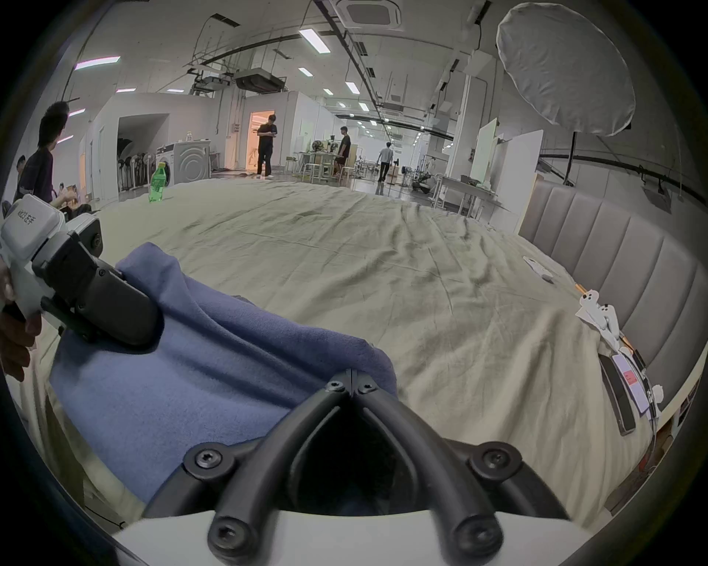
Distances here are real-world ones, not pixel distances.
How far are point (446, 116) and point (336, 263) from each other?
8216 mm

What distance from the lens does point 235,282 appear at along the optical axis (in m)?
0.207

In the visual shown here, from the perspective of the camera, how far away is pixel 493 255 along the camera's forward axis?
1.519ft

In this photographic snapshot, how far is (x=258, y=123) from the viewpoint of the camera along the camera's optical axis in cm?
535.2

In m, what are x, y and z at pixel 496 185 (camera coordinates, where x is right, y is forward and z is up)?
(2.447, 2.797, 1.671)

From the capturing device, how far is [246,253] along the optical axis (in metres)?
0.264

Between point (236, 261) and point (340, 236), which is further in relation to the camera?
point (340, 236)

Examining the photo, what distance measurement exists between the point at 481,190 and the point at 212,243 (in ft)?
11.762

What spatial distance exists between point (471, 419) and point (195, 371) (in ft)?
0.661

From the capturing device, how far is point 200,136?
4.617 metres

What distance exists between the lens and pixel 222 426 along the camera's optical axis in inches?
3.41

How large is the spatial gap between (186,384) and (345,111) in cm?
852.1

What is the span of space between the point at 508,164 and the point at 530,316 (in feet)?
11.866

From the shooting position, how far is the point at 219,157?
5342mm

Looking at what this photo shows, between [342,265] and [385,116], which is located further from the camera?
[385,116]

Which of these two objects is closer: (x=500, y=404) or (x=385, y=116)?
(x=500, y=404)

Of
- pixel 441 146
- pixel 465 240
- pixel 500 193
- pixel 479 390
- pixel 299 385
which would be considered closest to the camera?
pixel 299 385

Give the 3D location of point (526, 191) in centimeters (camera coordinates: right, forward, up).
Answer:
(214.1, 184.7, 114.0)

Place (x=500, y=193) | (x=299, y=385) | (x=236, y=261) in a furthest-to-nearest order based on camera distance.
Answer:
(x=500, y=193) > (x=236, y=261) > (x=299, y=385)

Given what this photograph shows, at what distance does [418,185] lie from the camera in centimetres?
635.7

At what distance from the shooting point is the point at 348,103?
571.3cm

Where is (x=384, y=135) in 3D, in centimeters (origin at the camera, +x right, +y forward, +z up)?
(104.3, 611.5, 518.3)

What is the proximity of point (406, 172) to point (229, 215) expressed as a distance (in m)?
7.238
